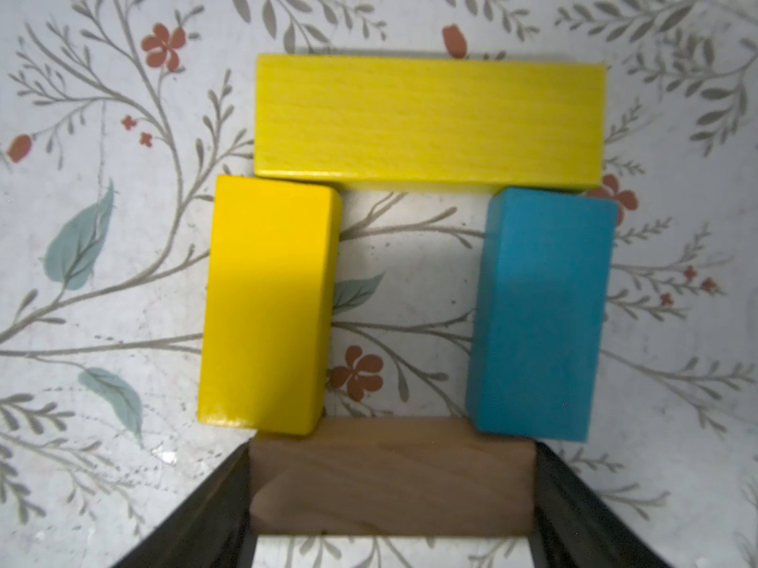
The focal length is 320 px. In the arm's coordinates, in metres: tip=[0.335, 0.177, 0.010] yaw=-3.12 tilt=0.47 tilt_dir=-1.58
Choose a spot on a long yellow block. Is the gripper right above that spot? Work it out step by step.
Long yellow block: pixel (427, 117)
Going straight down, the gripper lands at: (397, 460)
Error right in the image ~ 0.006 m
Error up in the image ~ 0.089 m
Image right, in the arm's axes = (cos(yaw), sin(yaw)) = (cos(-3.12), sin(-3.12)) = (-1.000, -0.022)
Image up, in the arm's axes = (-sin(yaw), cos(yaw)) = (0.022, -1.000)
Move = error right * image right + error up * image up = 0.006 * (-1.000, -0.022) + 0.089 * (0.022, -1.000) = (-0.004, -0.089) m
Goal = tip + move = (0.335, 0.177) + (-0.004, -0.089) = (0.331, 0.088) m
Distance to move = sqrt((-0.004)**2 + (-0.089)**2) = 0.089 m
Lined up (within 0.02 m)? 0.089 >= 0.02, so no
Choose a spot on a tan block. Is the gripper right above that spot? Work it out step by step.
Tan block: pixel (392, 479)
Going straight down, the gripper lands at: (397, 460)
Error right in the image ~ -0.002 m
Error up in the image ~ 0.002 m
Image right, in the arm's axes = (cos(yaw), sin(yaw)) = (cos(-3.12), sin(-3.12)) = (-1.000, -0.022)
Image up, in the arm's axes = (-sin(yaw), cos(yaw)) = (0.022, -1.000)
Move = error right * image right + error up * image up = -0.002 * (-1.000, -0.022) + 0.002 * (0.022, -1.000) = (0.002, -0.002) m
Goal = tip + move = (0.335, 0.177) + (0.002, -0.002) = (0.337, 0.175) m
Distance to move = sqrt(0.002**2 + (-0.002)**2) = 0.003 m
Lined up (within 0.02 m)? 0.003 < 0.02, so yes
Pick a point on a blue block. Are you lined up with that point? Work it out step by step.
Blue block: pixel (541, 315)
Going straight down, the gripper lands at: (397, 460)
Error right in the image ~ 0.036 m
Error up in the image ~ 0.041 m
Image right, in the arm's axes = (cos(yaw), sin(yaw)) = (cos(-3.12), sin(-3.12)) = (-1.000, -0.022)
Image up, in the arm's axes = (-sin(yaw), cos(yaw)) = (0.022, -1.000)
Move = error right * image right + error up * image up = 0.036 * (-1.000, -0.022) + 0.041 * (0.022, -1.000) = (-0.035, -0.042) m
Goal = tip + move = (0.335, 0.177) + (-0.035, -0.042) = (0.300, 0.135) m
Distance to move = sqrt((-0.035)**2 + (-0.042)**2) = 0.055 m
Lined up (within 0.02 m)? 0.055 >= 0.02, so no
